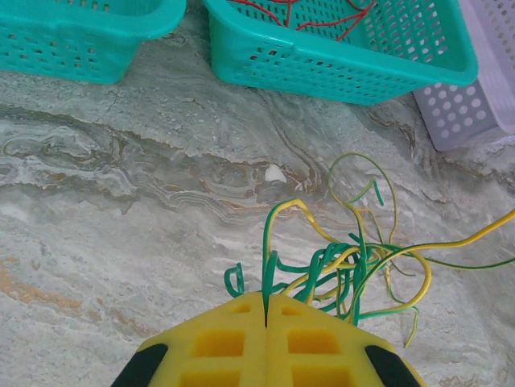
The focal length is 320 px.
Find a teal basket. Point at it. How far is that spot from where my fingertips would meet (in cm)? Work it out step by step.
Where the fingertips would meet: pixel (265, 313), depth: about 9.3 cm
Teal basket: pixel (410, 44), depth: about 33.8 cm
Forward = object depth - fingertip depth = 33.8 - 9.3 = 24.5 cm
Right of the fingertips: about 16.0 cm
Down from the fingertips: about -19.6 cm
Straight-line distance = sqrt(forward^2 + right^2 + down^2) = sqrt(24.5^2 + 16.0^2 + (-19.6)^2) = 35.2 cm
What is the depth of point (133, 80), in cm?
27.0
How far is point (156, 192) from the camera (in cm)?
25.0
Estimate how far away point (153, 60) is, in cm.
28.2
